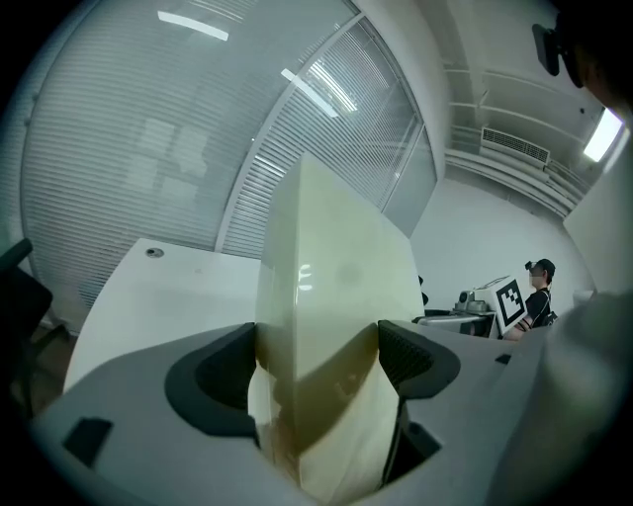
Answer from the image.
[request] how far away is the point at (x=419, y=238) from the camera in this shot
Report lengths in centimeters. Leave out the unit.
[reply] 178.7
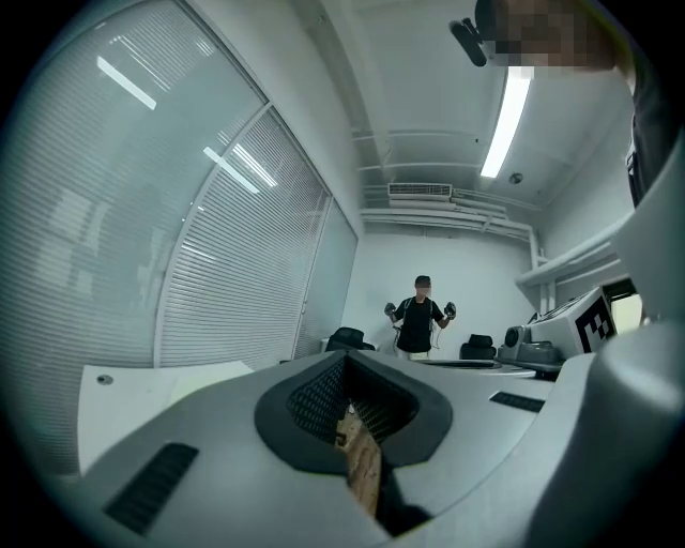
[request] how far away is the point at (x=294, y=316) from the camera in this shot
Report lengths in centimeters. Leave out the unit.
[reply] 134.3
